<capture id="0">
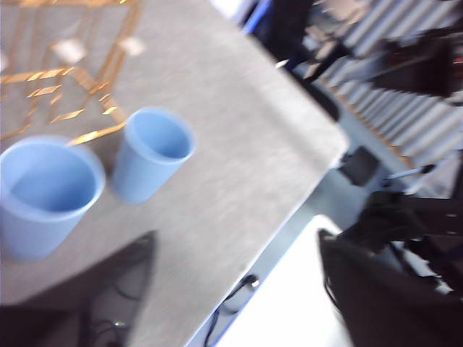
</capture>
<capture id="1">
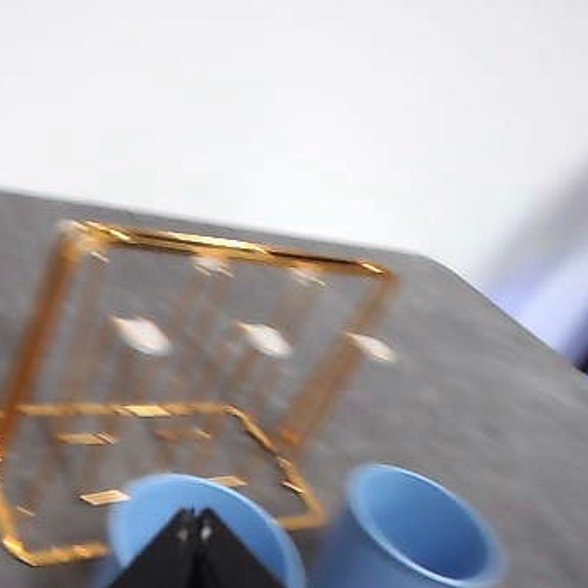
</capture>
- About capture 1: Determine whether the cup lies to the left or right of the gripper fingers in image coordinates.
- right
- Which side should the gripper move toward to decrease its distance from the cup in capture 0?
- left
